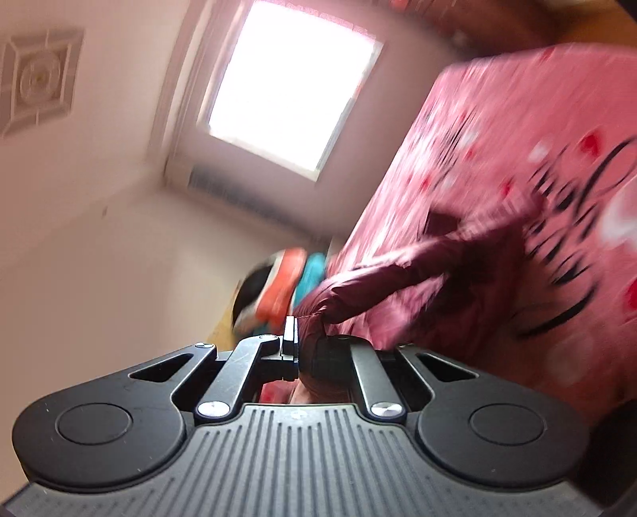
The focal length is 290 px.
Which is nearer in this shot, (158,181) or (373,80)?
(373,80)

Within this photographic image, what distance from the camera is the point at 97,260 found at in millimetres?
1882

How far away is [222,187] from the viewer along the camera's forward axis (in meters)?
2.829

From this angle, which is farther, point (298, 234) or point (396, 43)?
point (298, 234)

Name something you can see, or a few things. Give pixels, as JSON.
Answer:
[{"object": "maroon quilted coat", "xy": [402, 286]}]

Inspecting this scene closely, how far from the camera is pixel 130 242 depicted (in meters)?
2.171

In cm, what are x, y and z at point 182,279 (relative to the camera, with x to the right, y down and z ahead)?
(-91.7, 19.8, 214.4)

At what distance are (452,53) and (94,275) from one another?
338.4cm

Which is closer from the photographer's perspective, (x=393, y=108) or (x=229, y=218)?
(x=393, y=108)

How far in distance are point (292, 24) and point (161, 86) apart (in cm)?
130.0

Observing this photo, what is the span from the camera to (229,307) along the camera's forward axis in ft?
6.918

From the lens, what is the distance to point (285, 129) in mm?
2553

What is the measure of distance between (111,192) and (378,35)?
8.882 feet

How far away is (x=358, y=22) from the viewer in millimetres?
1822

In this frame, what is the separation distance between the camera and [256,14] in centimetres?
197.9

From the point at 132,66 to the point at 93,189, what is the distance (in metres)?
1.067

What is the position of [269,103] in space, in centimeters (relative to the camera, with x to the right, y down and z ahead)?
(-27.5, -141.7, 245.6)

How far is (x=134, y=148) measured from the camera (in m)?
2.191
